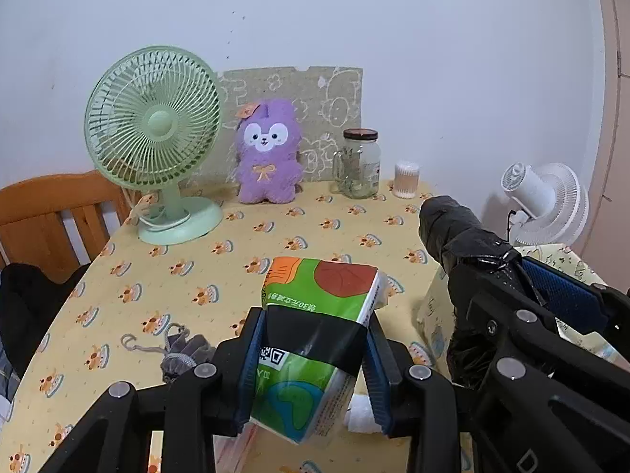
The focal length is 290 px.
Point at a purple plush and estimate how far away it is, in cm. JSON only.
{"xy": [266, 154], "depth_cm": 55.9}
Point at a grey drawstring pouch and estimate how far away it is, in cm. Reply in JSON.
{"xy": [185, 355], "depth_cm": 23.0}
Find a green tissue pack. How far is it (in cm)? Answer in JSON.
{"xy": [320, 317], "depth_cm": 10.1}
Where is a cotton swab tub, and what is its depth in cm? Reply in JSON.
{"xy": [406, 181], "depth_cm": 60.5}
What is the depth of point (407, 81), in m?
0.606
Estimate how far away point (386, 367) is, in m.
0.078
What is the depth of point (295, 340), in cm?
9.5
